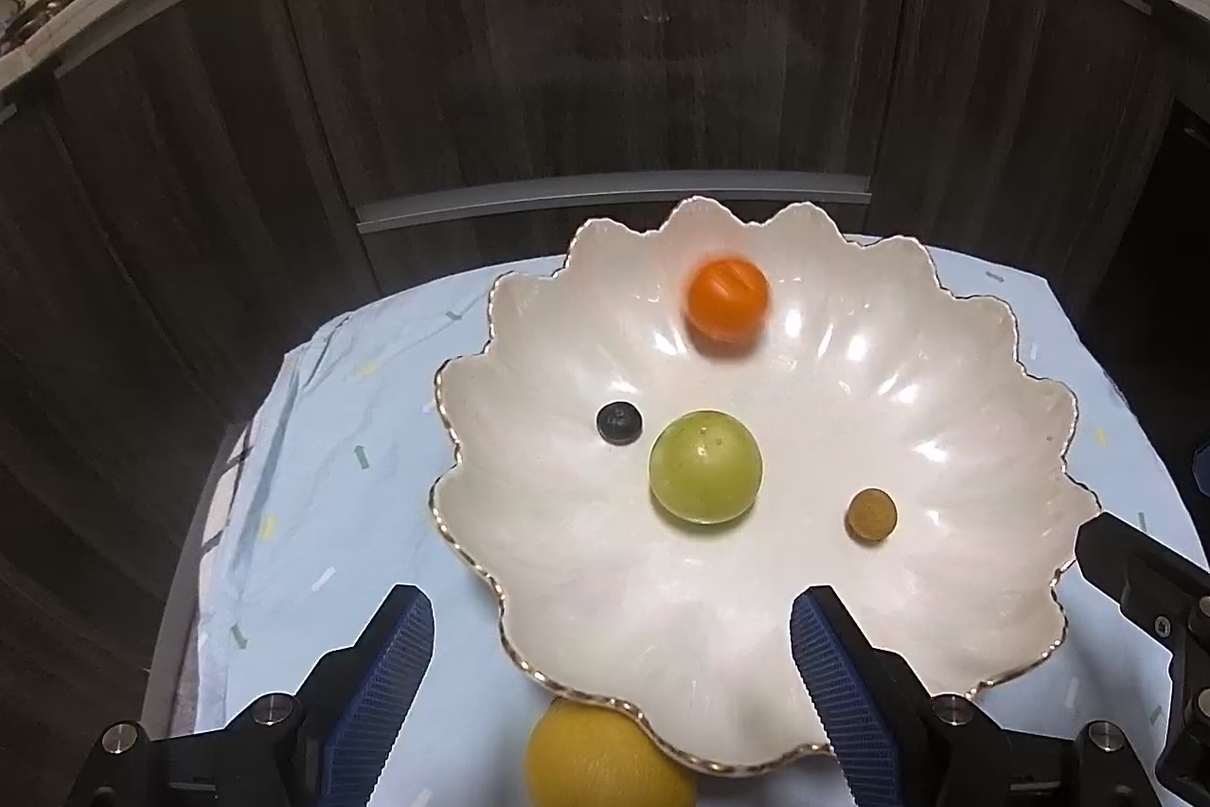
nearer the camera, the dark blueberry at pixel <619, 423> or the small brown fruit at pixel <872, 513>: small brown fruit
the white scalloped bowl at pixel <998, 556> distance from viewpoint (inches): 8
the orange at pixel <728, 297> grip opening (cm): 4
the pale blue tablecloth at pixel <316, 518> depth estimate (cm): 27
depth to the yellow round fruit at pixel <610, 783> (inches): 6
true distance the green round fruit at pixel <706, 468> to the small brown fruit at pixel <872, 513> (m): 0.08
